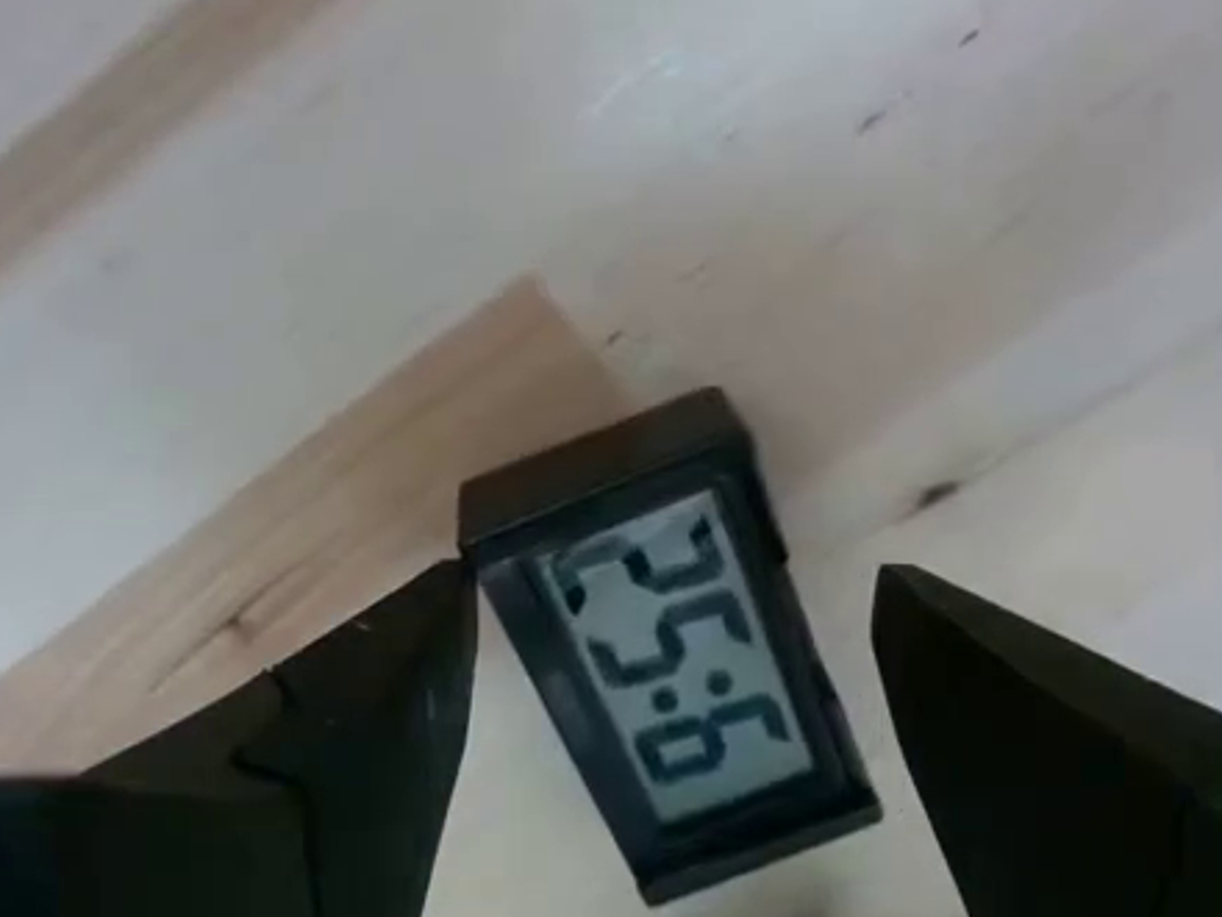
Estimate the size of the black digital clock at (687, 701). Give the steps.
Actual size ≈ 6.1 cm
Edge pixels: (584, 436), (753, 868)
Apparent size = √((753 − 584)² + (868 − 436)²) = 464 px
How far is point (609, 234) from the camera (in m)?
0.10
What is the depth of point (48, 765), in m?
0.12
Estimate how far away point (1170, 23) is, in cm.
10.0
